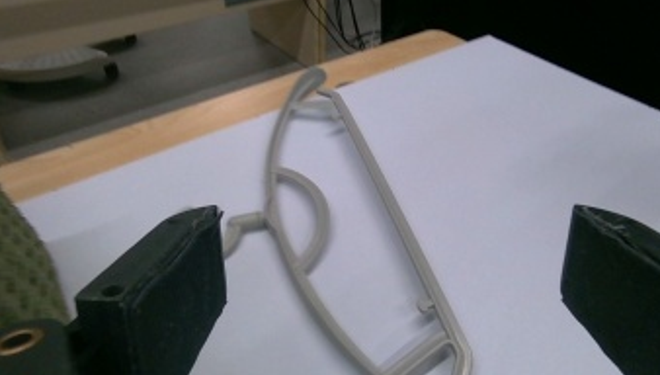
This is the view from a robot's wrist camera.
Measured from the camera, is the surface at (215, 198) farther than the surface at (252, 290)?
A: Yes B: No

A

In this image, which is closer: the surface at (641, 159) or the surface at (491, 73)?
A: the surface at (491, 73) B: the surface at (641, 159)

B

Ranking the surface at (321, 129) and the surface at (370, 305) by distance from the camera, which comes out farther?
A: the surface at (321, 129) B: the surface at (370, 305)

A

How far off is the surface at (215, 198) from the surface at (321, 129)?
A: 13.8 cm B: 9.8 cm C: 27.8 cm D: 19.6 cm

A

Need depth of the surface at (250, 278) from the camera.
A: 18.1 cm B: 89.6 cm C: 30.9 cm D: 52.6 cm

C

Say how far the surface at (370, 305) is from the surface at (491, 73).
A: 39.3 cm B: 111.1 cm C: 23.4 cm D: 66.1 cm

A

